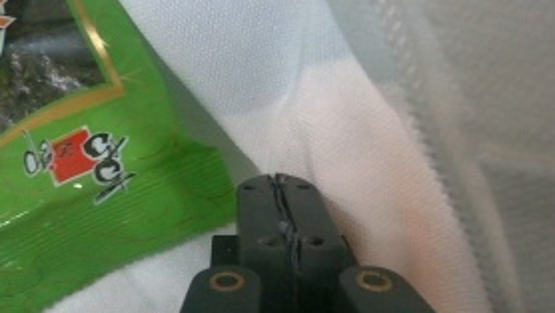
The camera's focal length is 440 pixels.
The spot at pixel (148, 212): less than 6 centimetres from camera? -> no
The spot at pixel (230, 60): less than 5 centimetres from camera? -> no
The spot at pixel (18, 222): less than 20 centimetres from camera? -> yes
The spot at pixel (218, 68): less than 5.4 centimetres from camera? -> no
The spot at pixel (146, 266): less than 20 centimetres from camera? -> yes
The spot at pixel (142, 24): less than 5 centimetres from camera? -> no
